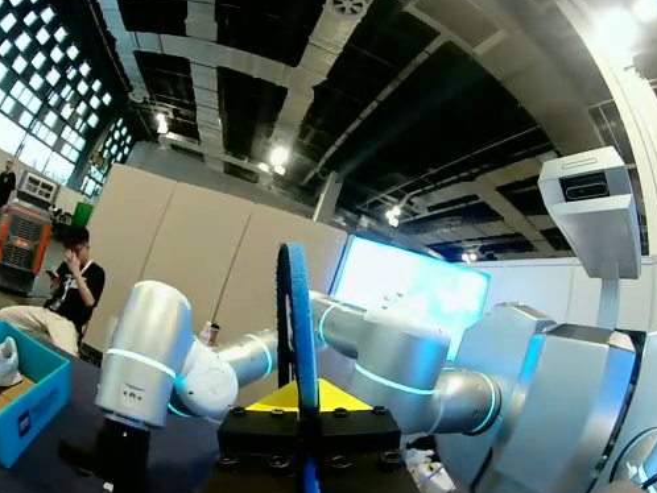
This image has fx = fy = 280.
Pick the farther one: the surface at (279, 219) or the surface at (156, 116). Answer in a sentence.
=> Of the surface at (279, 219) and the surface at (156, 116), the camera is farther from the surface at (156, 116).
Depth of the surface at (335, 281) from the viewer, in metres? Answer in a sentence.
=> The surface at (335, 281) has a depth from the camera of 2.12 m.
Is the surface at (122, 247) less than 1 m from the camera? Answer yes or no.
=> no
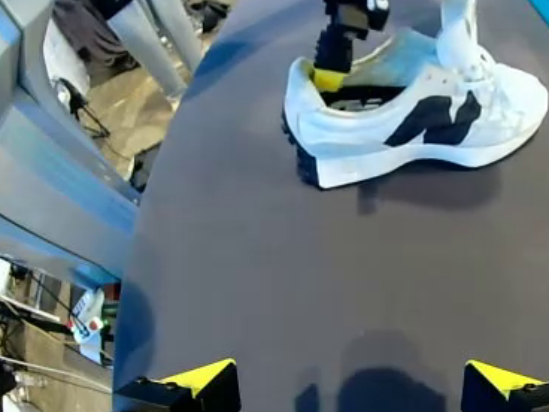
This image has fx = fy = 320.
Pick the farther one: the shoe seen at (428, 109) or the surface at (303, 305). Answer in a sentence.
=> Of the shoe seen at (428, 109) and the surface at (303, 305), the camera is farther from the surface at (303, 305).
Depth of the surface at (325, 293) from the viewer, in metres? Answer in a sentence.
=> The surface at (325, 293) has a depth from the camera of 0.27 m.
Is the surface at (90, 293) less than 0.7 m from the camera? Answer yes or no.
=> no
